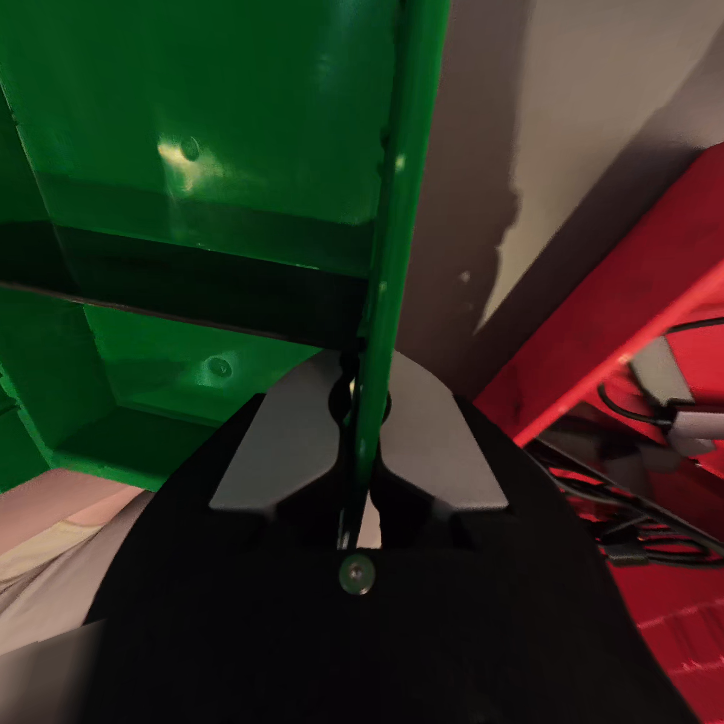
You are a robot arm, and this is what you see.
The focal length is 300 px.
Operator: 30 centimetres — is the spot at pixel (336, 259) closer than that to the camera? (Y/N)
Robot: Y
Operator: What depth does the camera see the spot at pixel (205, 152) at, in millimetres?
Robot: Looks like 135 millimetres.
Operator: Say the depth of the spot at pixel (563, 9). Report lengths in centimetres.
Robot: Approximately 13.8 centimetres.
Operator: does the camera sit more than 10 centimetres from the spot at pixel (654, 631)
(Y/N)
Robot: Y
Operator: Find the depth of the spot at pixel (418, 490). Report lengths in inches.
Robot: About 2.6 inches.
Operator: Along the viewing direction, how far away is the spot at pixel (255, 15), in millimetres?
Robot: Maybe 112 millimetres.
